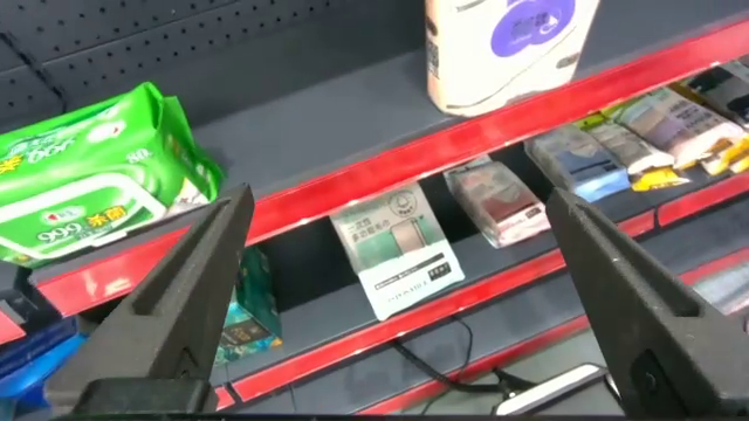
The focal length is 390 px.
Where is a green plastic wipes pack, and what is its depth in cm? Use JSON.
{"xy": [95, 176], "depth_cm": 27.9}
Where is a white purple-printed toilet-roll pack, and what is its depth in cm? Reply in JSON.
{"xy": [509, 47], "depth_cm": 33.3}
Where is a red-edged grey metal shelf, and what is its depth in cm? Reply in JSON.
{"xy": [350, 176], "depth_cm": 37.0}
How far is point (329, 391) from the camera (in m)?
0.960
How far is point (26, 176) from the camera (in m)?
0.270
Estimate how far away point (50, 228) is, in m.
0.298
